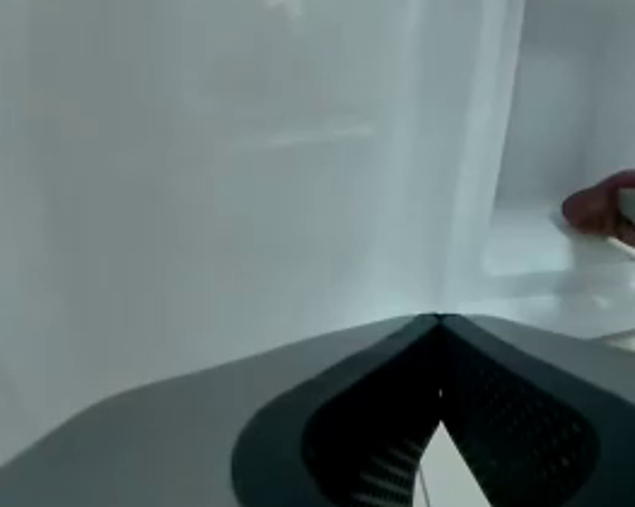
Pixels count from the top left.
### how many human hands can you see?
just one

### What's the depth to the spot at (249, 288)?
21.1 centimetres

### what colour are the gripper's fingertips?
they're black.

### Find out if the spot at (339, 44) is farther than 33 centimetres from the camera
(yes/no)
No

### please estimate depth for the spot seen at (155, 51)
13.2 centimetres

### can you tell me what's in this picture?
a dark gripper at the bottom is in front of a smooth, pale, slightly shiny surface, with a recess on the right where part of a person's hand is reaching in.

